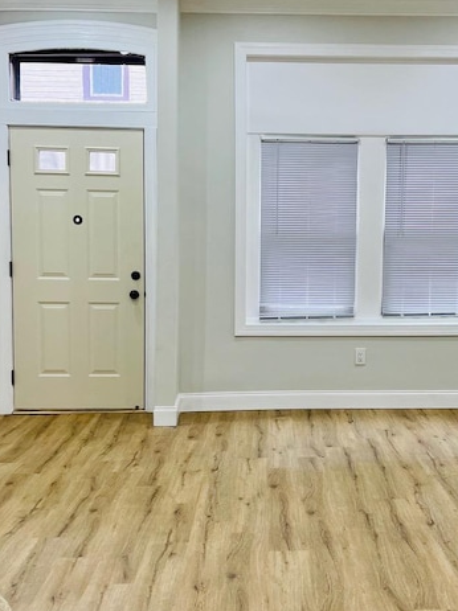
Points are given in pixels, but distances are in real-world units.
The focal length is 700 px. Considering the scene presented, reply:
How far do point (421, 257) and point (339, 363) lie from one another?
98 cm

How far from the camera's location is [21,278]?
16.5ft

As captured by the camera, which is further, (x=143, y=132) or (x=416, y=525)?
(x=143, y=132)

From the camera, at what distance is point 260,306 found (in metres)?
5.08

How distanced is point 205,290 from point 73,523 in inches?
82.5

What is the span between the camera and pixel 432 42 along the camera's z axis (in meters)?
4.78

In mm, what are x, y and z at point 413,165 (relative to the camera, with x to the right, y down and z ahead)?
(1329, -1005, 4922)

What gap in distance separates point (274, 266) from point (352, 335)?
75 centimetres

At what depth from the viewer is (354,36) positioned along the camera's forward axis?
4814 mm

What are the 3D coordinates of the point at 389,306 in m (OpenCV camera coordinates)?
(1.18, 0.01, 5.03)

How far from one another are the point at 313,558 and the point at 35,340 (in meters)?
2.92

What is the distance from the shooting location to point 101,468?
4.01 m

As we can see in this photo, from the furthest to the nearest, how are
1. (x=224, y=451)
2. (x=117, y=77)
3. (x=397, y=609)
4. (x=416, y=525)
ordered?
(x=117, y=77)
(x=224, y=451)
(x=416, y=525)
(x=397, y=609)

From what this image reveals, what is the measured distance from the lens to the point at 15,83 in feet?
16.4

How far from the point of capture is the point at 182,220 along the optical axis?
4.96 m

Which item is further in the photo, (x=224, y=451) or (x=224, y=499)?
(x=224, y=451)

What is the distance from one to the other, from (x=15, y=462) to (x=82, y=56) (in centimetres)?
276

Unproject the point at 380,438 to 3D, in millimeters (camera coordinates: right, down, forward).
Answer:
(967, 848, 4390)

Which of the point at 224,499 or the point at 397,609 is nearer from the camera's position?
the point at 397,609

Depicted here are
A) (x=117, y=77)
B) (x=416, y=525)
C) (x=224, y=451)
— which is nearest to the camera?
(x=416, y=525)

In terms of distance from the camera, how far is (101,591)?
8.75 feet

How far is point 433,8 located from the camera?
4695mm

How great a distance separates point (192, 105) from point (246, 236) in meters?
0.97
